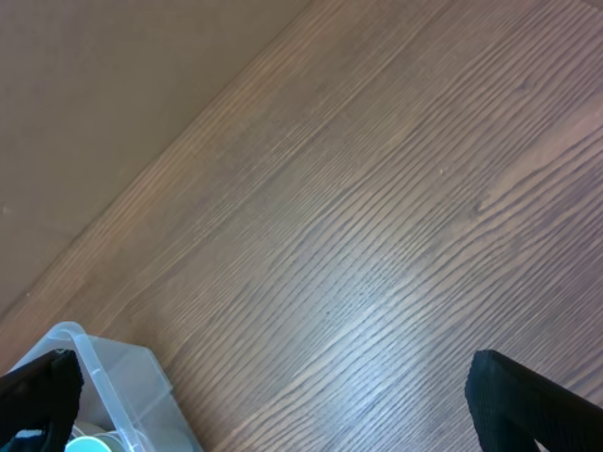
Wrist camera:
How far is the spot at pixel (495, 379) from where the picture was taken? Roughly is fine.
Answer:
It's 3 inches away.
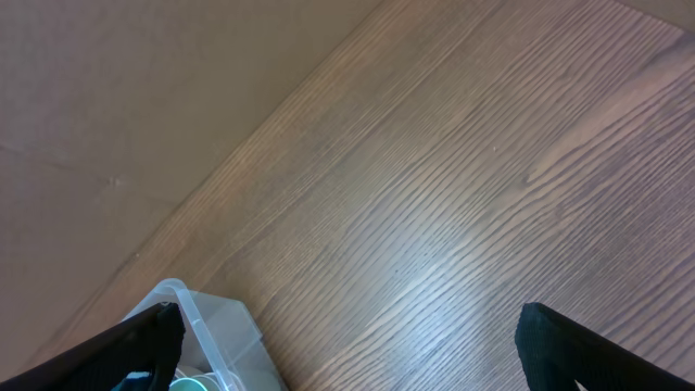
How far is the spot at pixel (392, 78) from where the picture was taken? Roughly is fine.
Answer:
It's 22 inches away.
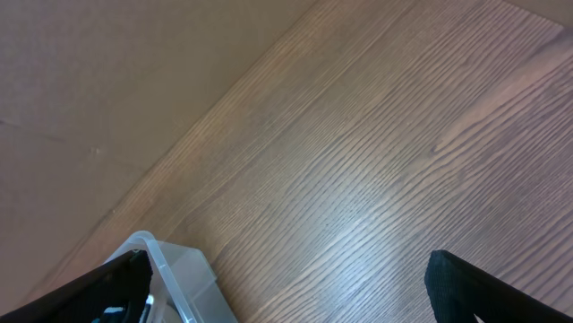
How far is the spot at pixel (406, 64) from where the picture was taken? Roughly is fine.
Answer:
It's 19 inches away.
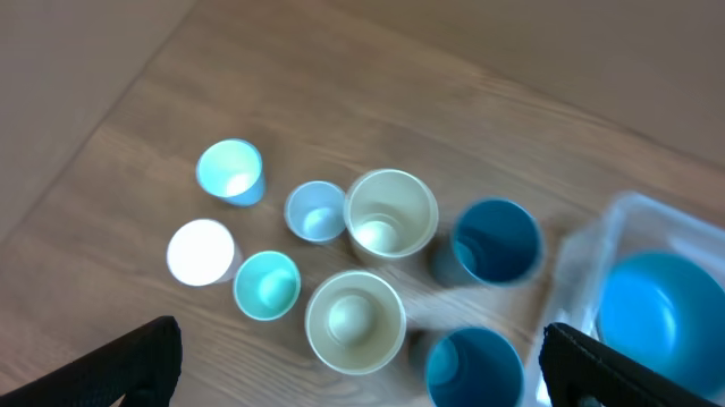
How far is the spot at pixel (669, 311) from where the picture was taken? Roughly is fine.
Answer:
It's 19 inches away.
